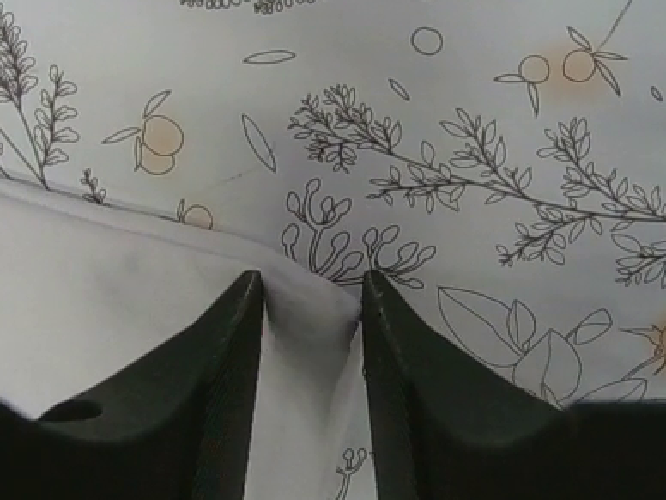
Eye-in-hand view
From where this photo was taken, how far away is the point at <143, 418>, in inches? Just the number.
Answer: 2.9
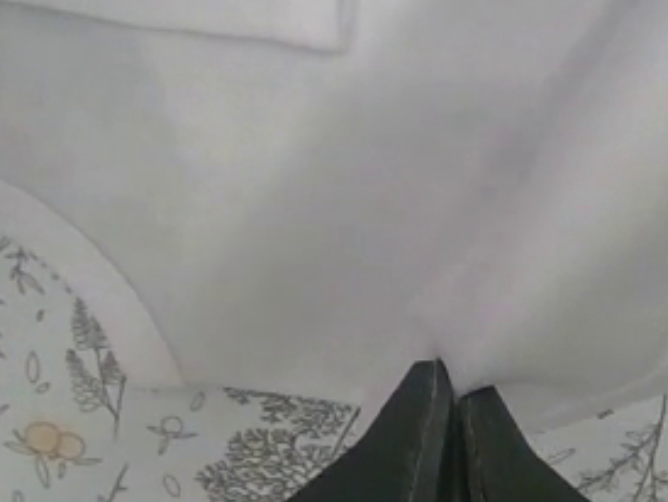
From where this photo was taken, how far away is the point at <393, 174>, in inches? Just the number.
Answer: 9.1
